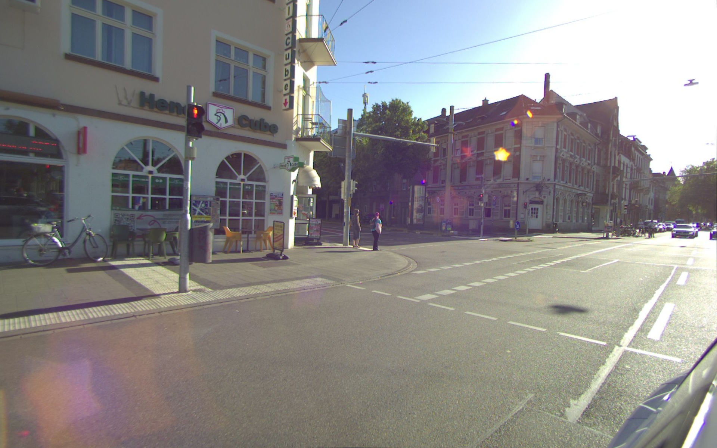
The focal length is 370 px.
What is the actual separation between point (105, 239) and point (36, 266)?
1.56 metres

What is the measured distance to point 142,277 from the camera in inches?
298

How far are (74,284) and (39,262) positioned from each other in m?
2.55

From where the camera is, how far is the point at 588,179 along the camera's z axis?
1773 inches

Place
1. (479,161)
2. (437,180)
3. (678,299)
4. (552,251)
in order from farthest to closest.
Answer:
(437,180) > (479,161) > (552,251) > (678,299)

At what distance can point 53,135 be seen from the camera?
9.55 metres

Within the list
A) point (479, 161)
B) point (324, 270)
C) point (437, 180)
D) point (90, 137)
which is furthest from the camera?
point (437, 180)

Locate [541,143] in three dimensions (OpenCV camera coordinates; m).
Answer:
(18.39, -7.19, 36.23)

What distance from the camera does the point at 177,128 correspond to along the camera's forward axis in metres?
11.5

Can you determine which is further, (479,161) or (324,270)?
(479,161)

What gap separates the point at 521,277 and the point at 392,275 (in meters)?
3.15

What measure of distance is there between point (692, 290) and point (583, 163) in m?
40.6

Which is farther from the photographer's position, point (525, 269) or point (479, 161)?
point (479, 161)

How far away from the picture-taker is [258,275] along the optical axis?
27.3 feet

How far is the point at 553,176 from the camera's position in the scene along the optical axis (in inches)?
1429

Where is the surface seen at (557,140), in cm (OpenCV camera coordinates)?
(1984, -744, 3614)

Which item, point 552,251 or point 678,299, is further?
point 552,251

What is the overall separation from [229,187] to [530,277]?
9.77 meters

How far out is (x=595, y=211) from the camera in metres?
47.0

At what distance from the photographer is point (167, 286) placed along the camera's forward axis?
6.88 meters

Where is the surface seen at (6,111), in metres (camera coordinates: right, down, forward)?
(-8.22, -2.47, 8.78)

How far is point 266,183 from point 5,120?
7552mm

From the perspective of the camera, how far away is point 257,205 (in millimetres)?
14757
